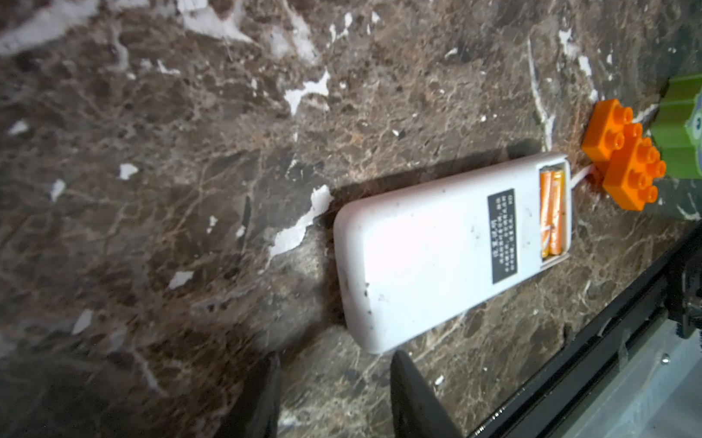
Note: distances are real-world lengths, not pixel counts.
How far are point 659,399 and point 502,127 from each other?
0.960 ft

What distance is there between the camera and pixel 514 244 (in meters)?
0.137

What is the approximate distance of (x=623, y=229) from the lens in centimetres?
22.7

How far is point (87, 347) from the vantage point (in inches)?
3.17

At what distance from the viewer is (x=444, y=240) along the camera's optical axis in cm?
11.6

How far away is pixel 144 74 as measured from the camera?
77 millimetres

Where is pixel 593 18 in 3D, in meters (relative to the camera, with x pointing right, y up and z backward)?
(0.145, 0.113, -0.178)

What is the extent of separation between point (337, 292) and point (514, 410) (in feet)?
0.479

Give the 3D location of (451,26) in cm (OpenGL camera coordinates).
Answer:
(4.4, 8.0, -12.7)

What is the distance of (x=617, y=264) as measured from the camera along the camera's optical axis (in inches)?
8.96

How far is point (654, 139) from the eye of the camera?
0.232m

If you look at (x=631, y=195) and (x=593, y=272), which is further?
(x=593, y=272)

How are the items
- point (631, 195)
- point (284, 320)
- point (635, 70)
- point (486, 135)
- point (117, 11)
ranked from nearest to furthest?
1. point (117, 11)
2. point (284, 320)
3. point (486, 135)
4. point (631, 195)
5. point (635, 70)

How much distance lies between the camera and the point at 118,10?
7.2cm

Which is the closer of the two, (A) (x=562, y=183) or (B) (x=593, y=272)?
(A) (x=562, y=183)

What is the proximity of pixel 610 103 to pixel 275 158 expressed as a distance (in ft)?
0.674

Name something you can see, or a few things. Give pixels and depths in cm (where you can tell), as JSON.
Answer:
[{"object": "orange studded brick", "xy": [626, 156], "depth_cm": 18.1}, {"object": "remote control", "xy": [443, 255], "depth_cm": 11.7}, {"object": "green owl toy", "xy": [691, 129]}]

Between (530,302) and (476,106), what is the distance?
114 mm
